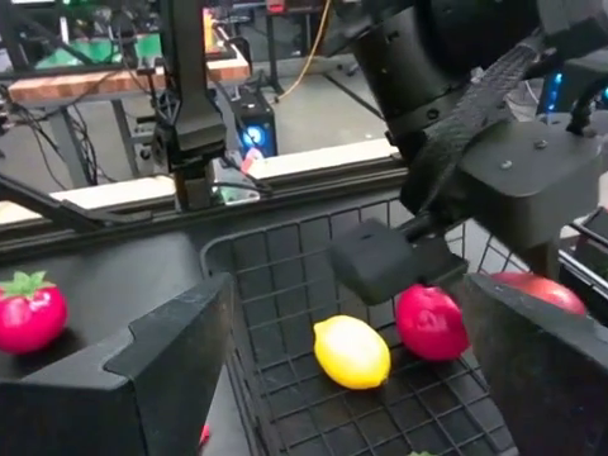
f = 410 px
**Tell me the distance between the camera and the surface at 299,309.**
432 millimeters from the camera.

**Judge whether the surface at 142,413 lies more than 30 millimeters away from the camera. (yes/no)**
yes

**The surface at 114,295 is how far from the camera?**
It's roughly 467 millimeters from the lens.

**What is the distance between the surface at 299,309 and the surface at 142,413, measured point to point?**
374 millimeters

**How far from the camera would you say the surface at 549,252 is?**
Depth: 255 millimeters.

